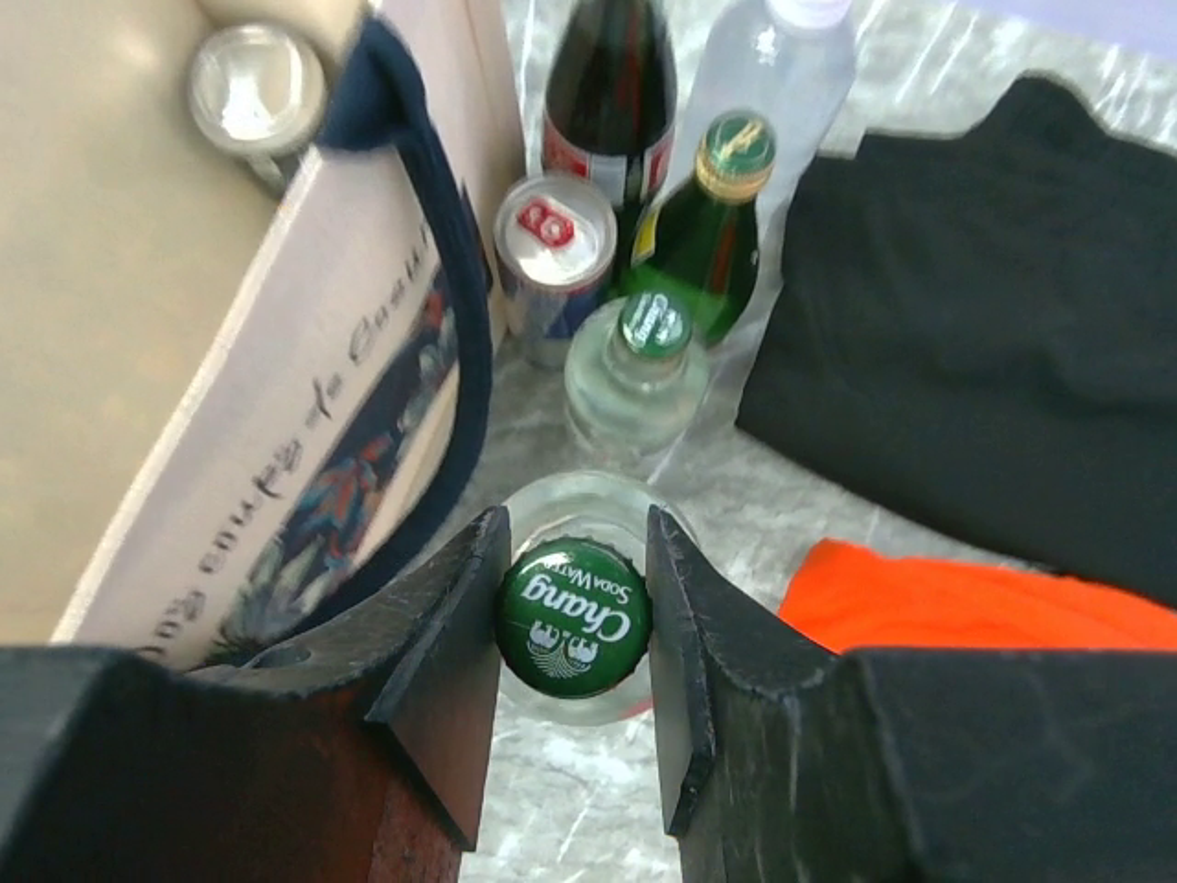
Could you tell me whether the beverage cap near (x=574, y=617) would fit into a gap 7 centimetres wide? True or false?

true

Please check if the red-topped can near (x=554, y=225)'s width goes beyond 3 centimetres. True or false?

true

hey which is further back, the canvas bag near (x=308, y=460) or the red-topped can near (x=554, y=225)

the red-topped can

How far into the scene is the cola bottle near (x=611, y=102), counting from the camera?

~27.3 centimetres

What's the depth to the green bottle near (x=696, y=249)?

~31.0 centimetres

